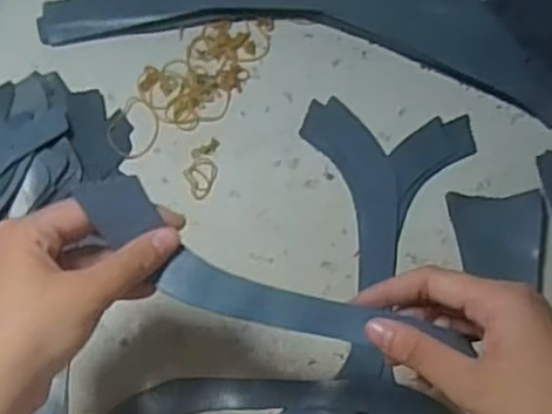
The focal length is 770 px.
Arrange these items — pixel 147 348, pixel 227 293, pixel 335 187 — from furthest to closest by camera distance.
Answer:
pixel 335 187, pixel 147 348, pixel 227 293

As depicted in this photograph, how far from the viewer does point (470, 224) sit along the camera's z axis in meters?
0.529

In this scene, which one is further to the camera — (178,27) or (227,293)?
(178,27)

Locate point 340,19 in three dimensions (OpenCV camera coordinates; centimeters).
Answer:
(4.7, -13.7, 58.9)

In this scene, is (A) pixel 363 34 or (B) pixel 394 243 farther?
(A) pixel 363 34

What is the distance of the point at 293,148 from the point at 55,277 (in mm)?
256

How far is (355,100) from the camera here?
56.9 cm

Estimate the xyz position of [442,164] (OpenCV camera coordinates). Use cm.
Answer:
(11.5, -2.8, 54.7)

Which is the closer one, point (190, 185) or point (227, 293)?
point (227, 293)

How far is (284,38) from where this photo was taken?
1.917 feet

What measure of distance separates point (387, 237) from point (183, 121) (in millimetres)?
166

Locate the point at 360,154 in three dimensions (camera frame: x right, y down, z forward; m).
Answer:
(0.059, -0.036, 0.552)

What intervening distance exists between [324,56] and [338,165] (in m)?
0.087

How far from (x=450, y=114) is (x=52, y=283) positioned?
0.339 meters

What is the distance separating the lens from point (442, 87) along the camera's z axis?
577mm

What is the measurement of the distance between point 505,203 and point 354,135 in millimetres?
114

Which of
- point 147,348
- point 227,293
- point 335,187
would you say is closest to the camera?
point 227,293

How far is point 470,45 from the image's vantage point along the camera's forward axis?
1.881ft

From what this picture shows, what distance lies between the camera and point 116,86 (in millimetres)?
566

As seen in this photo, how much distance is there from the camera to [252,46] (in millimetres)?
581

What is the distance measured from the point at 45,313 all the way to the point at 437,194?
12.01 inches

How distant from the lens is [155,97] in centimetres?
56.1

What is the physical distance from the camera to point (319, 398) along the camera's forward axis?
1.565 ft
